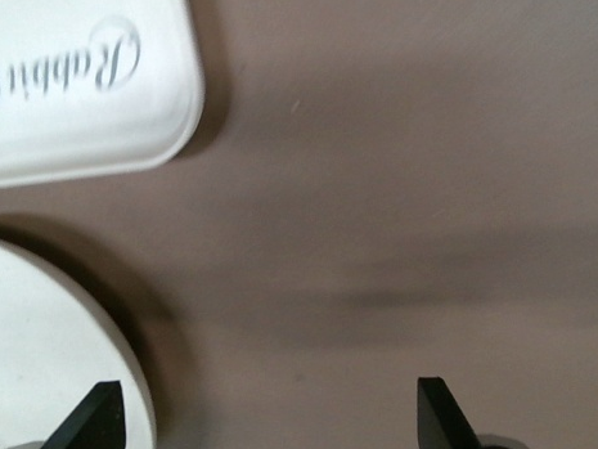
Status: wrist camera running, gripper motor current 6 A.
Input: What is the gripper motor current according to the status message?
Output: The gripper motor current is 6 A.
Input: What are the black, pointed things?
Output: The gripper's fingertips
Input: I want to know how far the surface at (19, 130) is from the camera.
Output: Roughly 23.0 cm.
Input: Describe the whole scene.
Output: A brownish surface fills most of the view, with soft shadows across it. A white item with rounded corners and upside-down lettering is at the upper left, and a white round-edged object is at the lower left. Two dark gripper tips poke in from the bottom edge.
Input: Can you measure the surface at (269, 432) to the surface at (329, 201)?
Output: I get 12.9 cm.
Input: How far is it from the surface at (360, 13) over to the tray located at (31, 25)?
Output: It comes to 14.2 cm.
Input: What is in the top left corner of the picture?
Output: A white tray or shallow container
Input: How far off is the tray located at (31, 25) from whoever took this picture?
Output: Depth: 21.1 cm.
